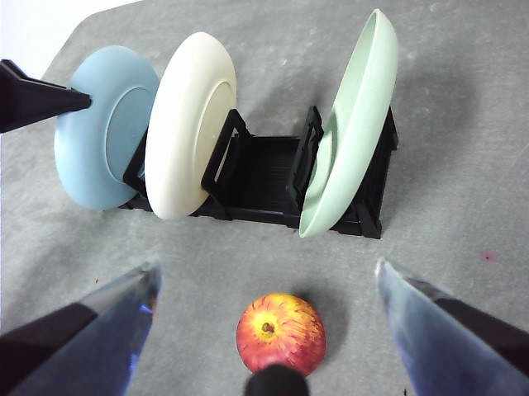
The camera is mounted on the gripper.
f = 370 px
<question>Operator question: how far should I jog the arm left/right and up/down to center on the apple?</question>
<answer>right 0.7 cm; down 13.6 cm</answer>
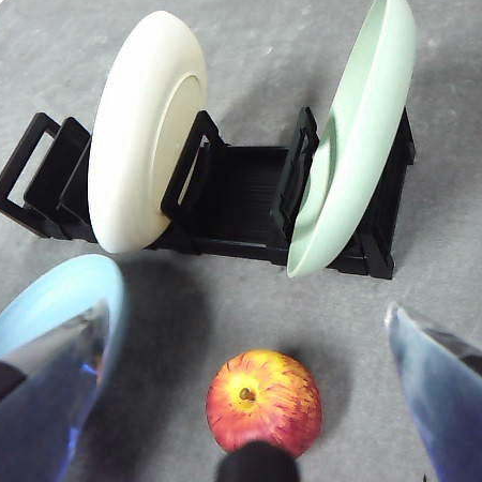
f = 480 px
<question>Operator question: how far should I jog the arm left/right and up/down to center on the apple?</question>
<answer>right 0.9 cm; down 13.7 cm</answer>
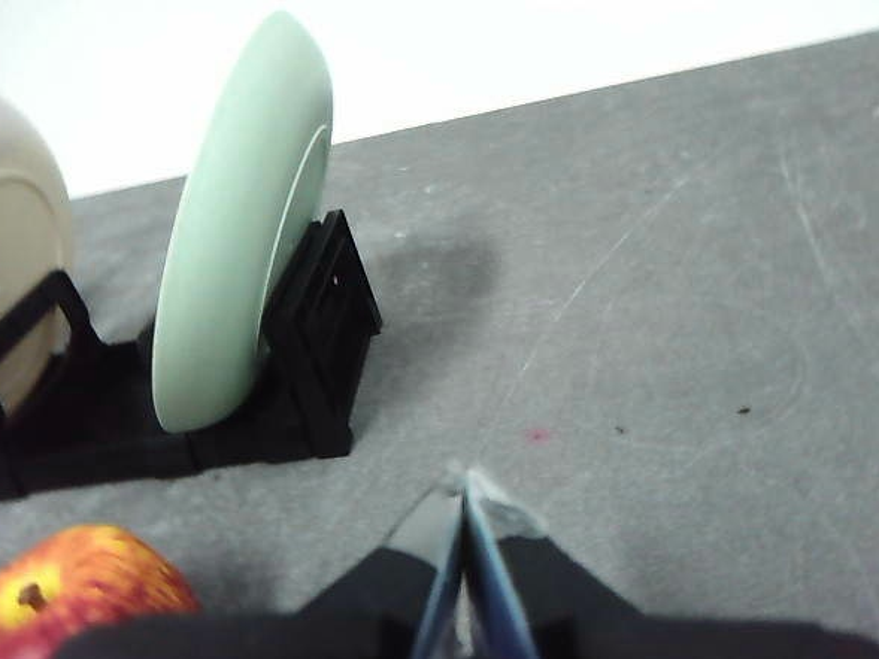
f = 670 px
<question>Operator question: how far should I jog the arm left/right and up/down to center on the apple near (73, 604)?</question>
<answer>left 11.6 cm; down 6.9 cm</answer>
